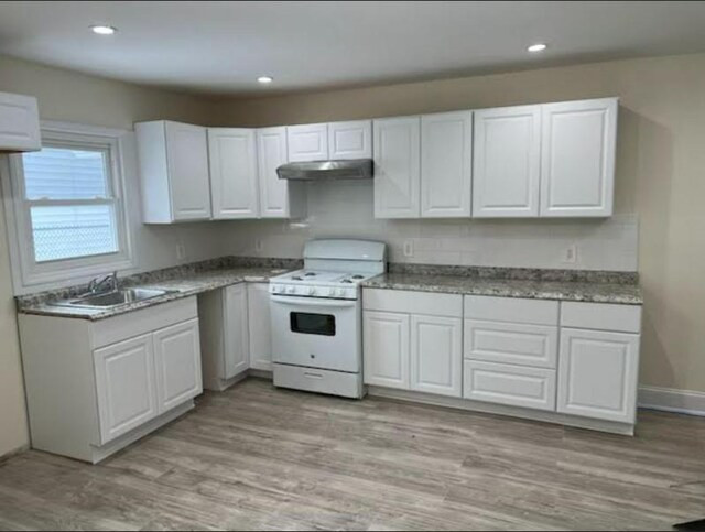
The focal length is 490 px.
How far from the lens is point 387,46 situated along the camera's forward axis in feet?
9.75

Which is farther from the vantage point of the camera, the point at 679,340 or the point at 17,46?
the point at 679,340

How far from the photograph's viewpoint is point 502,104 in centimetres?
375

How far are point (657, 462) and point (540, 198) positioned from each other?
1.77 meters

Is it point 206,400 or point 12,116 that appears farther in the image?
point 206,400

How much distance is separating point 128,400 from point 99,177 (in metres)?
1.68

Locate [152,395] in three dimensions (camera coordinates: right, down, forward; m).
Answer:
(-1.33, 0.87, 3.29)

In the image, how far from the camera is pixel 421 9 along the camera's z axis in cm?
234

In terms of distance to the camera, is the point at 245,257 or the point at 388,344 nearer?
the point at 388,344

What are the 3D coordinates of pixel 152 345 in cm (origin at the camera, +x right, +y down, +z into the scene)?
(-133, 53, 327)

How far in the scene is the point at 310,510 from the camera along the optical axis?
8.21ft

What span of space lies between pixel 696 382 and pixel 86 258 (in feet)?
14.6

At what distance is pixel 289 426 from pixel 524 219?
7.60 feet

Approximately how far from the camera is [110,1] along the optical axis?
2.17 m

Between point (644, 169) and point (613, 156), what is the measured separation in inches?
17.1

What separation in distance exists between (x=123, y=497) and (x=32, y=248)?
167 cm

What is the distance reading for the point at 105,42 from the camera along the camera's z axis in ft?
9.06

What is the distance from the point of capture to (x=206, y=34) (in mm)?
2662

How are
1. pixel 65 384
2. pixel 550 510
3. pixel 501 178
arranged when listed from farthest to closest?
pixel 501 178 → pixel 65 384 → pixel 550 510

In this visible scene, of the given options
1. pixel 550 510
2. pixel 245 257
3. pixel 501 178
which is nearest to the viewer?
pixel 550 510

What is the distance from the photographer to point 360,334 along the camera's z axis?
3.83 metres

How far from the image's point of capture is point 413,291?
363 centimetres

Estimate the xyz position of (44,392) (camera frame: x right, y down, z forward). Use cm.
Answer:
(-193, 79, 309)
